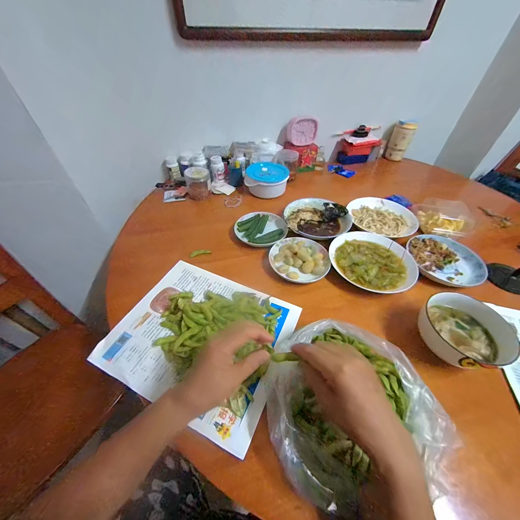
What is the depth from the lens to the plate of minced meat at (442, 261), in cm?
57.1
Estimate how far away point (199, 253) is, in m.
0.603
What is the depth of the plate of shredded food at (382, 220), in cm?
69.1
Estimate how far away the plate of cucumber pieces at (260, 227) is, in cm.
66.0
